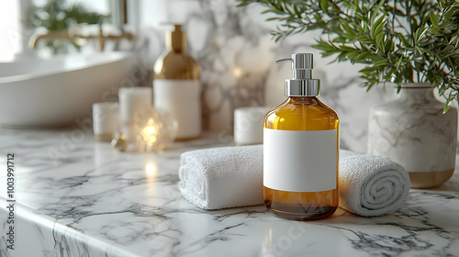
Could a parallel gripper set to 180 mm close around the glass soap dispenser seen at [300, 149]?
Yes
What's the actual width across the white blank label seen at [300, 160]? Report lengths in millimeters. Digits only.
78
what length is the silver pump nozzle
Report lengths in millimeters. Digits only.
46
Work out how long the glass soap dispenser seen at [300, 149] is. Report lengths in millimeters. Digits only.
176
how wide the white pillar candle seen at [249, 125] is? Report lengths in millimeters. Digits only.
63
what depth is the gold faucet at
Report lengths in millimeters. Digits only.
1647
The terry cloth towel seen at [247, 180], length end to end? Report lengths in millimeters. Digits only.
259
